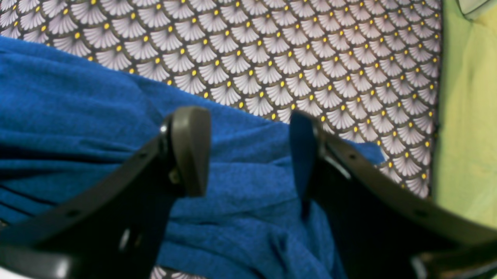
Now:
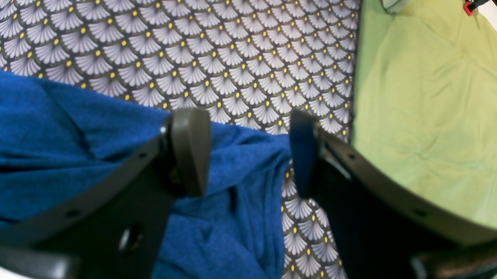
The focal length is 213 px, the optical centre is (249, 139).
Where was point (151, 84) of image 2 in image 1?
[228, 83]
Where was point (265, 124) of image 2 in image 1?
[339, 130]
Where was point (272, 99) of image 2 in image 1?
[348, 103]
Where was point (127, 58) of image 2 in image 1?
[208, 57]
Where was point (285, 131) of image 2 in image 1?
[361, 139]
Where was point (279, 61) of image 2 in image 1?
[355, 62]
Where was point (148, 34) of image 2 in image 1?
[227, 33]
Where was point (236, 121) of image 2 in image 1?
hidden
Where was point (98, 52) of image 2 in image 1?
[182, 51]
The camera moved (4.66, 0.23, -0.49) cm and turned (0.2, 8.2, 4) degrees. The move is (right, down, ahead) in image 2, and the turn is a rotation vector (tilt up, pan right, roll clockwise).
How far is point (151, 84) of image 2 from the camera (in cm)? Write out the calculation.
In image 1: (228, 83)
Lens distortion: small
Without the rotation = (228, 83) rotated by (-0.2, -8.2, -4) degrees = (193, 85)
Shift in x = 193 - 151 = 42 px
Pixels from centre = 193 - 249 = -56 px
Depth = (focal length × move right - pixels from centre × move ahead) / shift = (213 × 4.66 - (-56) × (-0.49)) / 42 = (992.58 - 27.44) / 42 = 965.14 / 42 = 23.0 cm
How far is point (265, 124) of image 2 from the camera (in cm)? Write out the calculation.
In image 1: (339, 130)
Lens distortion: small
Without the rotation = (339, 130) rotated by (-0.2, -8.2, -4) degrees = (304, 126)
Shift in x = 304 - 265 = 39 px
Pixels from centre = 304 - 249 = 55 px
Depth = (focal length × move right - pixels from centre × move ahead) / shift = (213 × 4.66 - 55 × (-0.49)) / 39 = (992.58 - (-26.95)) / 39 = 1019.53 / 39 = 26.1 cm
